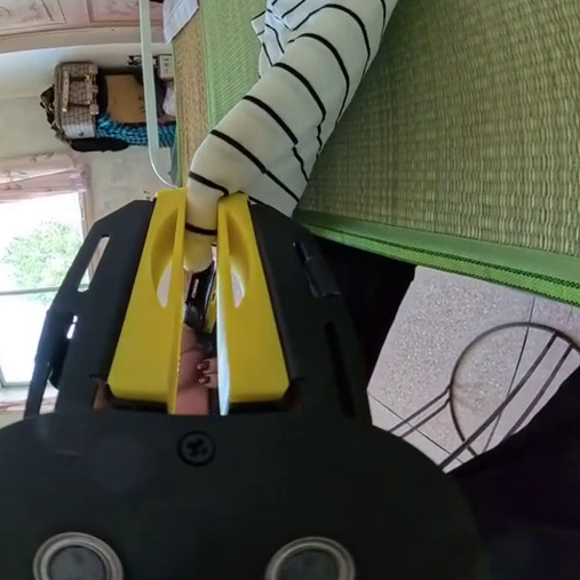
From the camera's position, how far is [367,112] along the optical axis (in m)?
0.258

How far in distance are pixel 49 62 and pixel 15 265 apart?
208.2 centimetres

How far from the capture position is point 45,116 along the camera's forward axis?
1.916 metres

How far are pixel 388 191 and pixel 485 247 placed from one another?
10.0cm

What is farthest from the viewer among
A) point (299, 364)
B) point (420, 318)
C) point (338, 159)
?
point (420, 318)

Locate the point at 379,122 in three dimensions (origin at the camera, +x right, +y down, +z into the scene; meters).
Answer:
(0.085, -0.137, 0.253)

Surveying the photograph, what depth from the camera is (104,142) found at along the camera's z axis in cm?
211.0

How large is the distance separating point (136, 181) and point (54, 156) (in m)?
0.815

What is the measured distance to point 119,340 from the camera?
0.217 ft

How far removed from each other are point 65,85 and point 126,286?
2426 mm

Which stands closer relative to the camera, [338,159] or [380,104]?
[380,104]

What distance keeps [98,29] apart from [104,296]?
88.23 inches

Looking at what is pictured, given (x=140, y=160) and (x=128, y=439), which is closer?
(x=128, y=439)

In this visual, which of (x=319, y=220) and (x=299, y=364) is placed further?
(x=319, y=220)

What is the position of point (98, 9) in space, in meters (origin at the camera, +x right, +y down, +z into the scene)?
(-0.956, -1.465, 1.030)

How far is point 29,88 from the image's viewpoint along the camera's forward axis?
5.430ft

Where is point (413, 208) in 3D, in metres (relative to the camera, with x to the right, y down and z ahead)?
(0.103, -0.060, 0.253)

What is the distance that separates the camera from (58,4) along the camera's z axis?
83.5 centimetres

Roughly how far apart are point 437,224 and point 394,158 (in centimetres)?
6.7

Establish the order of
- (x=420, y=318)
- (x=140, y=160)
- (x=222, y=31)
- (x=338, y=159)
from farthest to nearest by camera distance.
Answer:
(x=140, y=160)
(x=420, y=318)
(x=222, y=31)
(x=338, y=159)

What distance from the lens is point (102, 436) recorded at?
0.158 ft

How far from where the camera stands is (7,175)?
1.912 metres

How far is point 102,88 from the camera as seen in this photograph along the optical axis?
1690 mm
